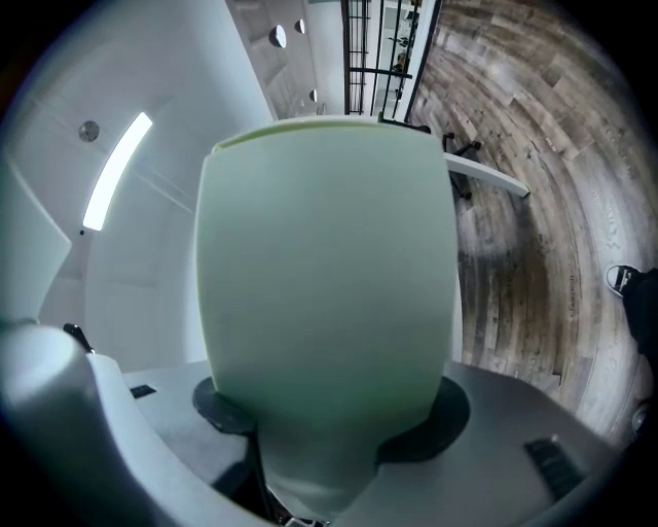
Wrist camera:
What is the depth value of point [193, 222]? 1.61 m
